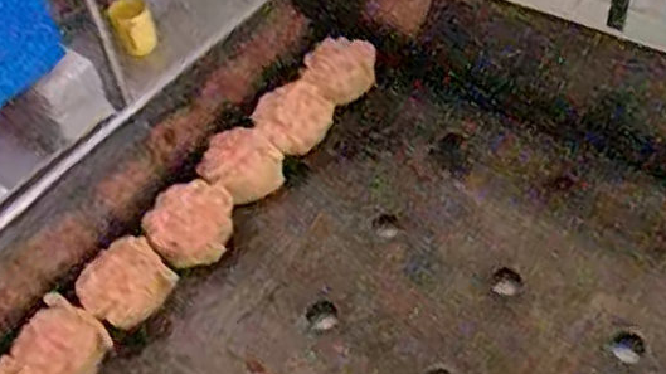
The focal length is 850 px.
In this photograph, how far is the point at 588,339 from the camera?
0.40 meters

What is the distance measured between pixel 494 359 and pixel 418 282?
0.186 ft

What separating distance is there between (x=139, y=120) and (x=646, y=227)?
0.846 ft

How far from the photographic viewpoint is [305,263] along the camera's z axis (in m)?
0.44

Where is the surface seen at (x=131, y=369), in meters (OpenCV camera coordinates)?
(-0.095, 0.086, 0.399)

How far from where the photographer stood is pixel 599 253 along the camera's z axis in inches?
16.74

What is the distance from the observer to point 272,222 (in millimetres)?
457

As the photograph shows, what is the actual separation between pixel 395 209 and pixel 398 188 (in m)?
0.01

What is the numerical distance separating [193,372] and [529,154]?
0.21 m

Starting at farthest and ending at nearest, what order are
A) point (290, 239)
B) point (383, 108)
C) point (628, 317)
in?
point (383, 108)
point (290, 239)
point (628, 317)

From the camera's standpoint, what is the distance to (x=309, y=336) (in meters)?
0.42

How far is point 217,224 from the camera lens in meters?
0.44

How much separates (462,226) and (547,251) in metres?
0.05

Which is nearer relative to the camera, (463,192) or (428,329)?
(428,329)

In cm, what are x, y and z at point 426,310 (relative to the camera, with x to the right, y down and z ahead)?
(4.7, 6.2, 42.5)

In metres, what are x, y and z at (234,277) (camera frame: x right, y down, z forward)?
(-0.050, 0.046, 0.433)

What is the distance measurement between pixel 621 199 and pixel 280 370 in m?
0.20

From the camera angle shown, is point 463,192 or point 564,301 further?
point 463,192

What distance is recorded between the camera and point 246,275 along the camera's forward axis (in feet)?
1.43

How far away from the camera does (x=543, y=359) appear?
400 mm

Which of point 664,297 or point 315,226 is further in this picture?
point 315,226

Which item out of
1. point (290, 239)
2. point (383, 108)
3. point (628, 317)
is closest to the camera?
point (628, 317)

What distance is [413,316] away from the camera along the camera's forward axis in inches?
16.68
